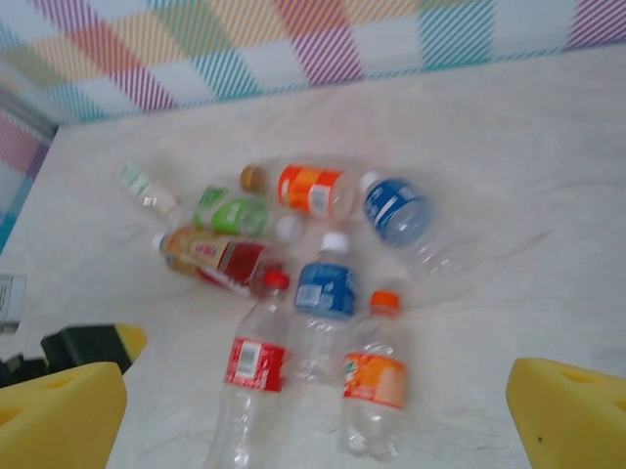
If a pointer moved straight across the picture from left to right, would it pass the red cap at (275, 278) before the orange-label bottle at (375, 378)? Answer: Yes.
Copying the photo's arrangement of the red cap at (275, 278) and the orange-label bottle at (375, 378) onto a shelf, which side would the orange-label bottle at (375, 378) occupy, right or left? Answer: Right.
